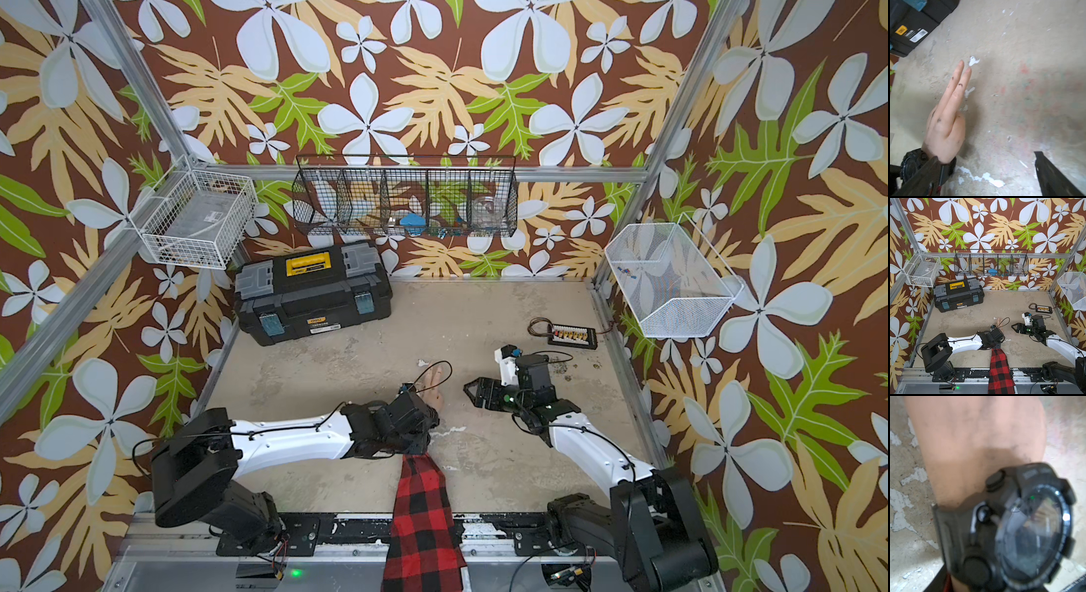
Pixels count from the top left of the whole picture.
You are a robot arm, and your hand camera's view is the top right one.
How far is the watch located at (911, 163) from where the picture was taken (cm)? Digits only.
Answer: 17.8
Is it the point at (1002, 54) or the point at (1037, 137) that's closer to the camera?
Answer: point at (1037, 137)
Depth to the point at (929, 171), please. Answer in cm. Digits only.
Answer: 7.9
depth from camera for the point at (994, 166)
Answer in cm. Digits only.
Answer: 19.3
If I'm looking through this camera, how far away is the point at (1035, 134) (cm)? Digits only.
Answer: 16.4
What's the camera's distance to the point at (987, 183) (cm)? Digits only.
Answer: 19.5
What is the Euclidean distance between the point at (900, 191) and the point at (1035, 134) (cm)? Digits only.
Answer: 15.0
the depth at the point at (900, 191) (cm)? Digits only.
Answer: 6.2
